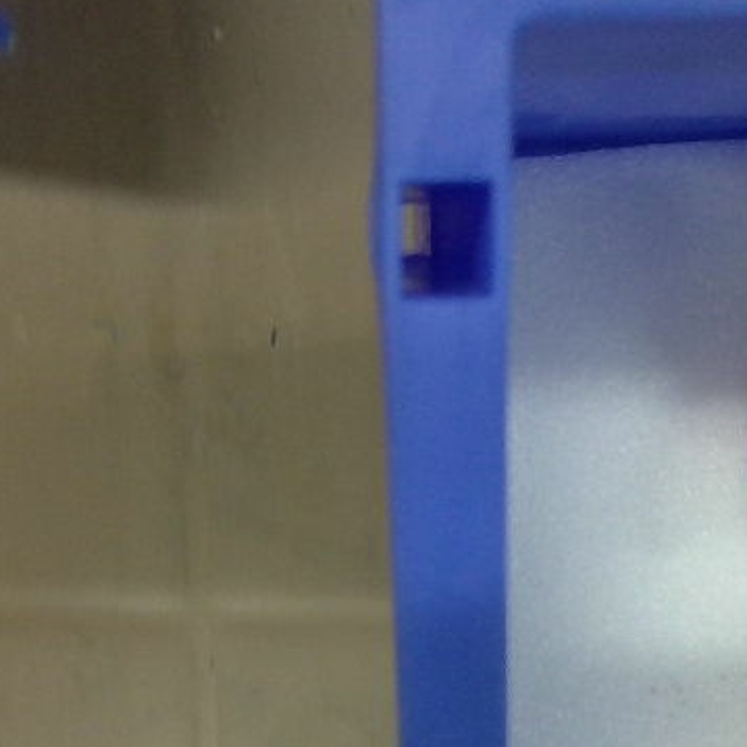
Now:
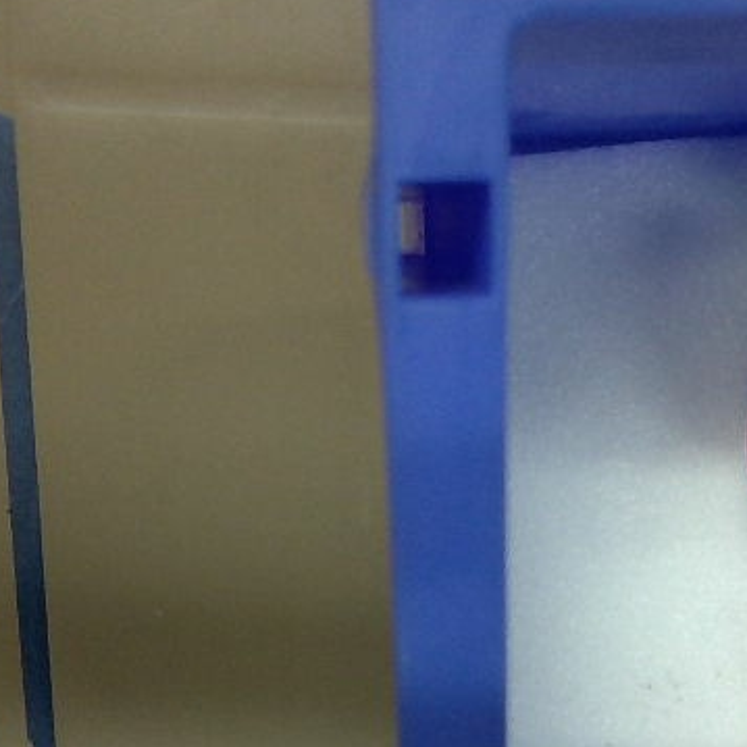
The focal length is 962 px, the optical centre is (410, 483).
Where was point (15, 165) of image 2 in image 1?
out of view
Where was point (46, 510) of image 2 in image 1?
out of view
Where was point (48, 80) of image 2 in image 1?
out of view
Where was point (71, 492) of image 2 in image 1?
out of view
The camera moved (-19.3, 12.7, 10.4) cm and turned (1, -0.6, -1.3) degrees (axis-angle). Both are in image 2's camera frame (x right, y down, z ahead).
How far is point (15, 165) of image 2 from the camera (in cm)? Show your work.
In image 1: out of view, so can't triangulate
Depth by eye ≈ 29.8 cm
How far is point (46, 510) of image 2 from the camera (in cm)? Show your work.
In image 1: out of view, so can't triangulate
Depth by eye ≈ 32.7 cm
